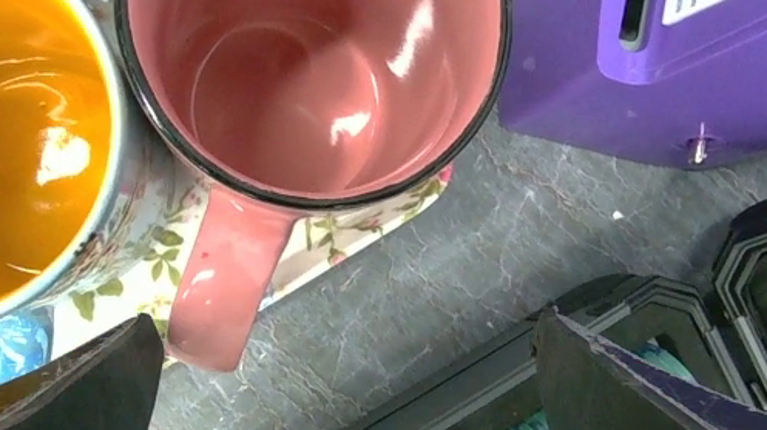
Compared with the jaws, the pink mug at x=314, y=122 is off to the left.
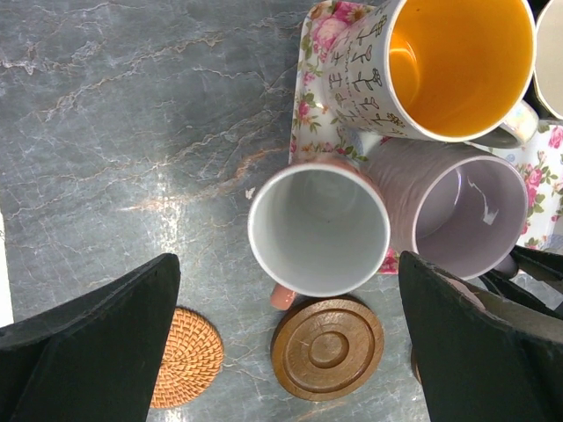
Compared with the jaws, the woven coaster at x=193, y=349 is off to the left.
